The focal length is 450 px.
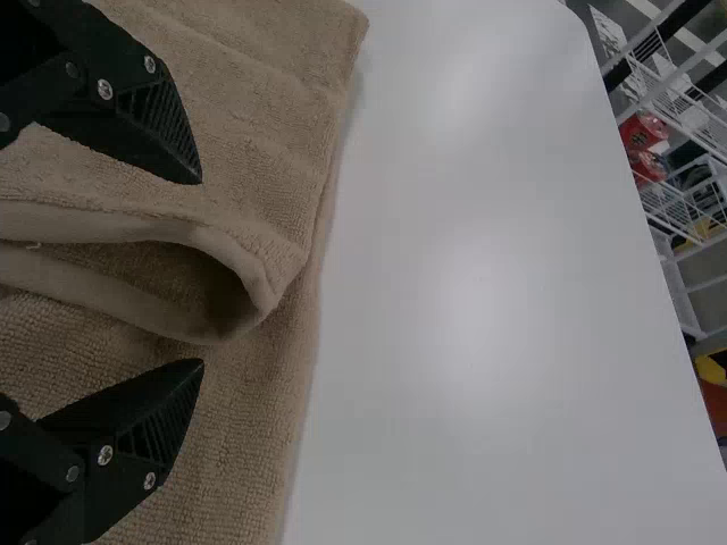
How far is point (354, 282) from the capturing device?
27.7 centimetres

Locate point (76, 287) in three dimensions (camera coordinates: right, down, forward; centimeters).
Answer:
(-12.4, 0.8, 18.8)

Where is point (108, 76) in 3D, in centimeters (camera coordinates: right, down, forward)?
(-6.7, -5.0, 11.5)

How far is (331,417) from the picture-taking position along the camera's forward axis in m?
0.229

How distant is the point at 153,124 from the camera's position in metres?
0.132

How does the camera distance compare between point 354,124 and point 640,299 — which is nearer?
point 354,124

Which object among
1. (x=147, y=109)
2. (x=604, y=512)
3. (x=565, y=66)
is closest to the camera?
(x=147, y=109)

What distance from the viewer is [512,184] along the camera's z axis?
1.334ft

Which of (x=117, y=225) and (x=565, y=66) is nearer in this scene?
(x=117, y=225)

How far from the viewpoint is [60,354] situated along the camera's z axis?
0.592 ft

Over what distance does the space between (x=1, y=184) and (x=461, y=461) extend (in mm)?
260

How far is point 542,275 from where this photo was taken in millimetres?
361

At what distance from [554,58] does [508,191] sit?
0.322 meters

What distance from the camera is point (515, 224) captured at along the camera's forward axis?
379mm

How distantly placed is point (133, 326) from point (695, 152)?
8.952 feet

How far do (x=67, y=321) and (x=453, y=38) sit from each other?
0.475 meters

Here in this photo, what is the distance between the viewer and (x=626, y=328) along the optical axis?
0.376 metres

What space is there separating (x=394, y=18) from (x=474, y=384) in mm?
380

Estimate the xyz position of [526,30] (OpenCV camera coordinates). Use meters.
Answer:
(0.215, -0.328, 0.604)

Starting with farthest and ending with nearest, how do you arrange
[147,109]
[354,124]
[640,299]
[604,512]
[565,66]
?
[565,66], [640,299], [354,124], [604,512], [147,109]

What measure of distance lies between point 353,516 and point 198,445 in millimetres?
80

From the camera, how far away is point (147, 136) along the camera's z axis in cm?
13.0

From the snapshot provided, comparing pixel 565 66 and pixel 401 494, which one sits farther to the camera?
pixel 565 66
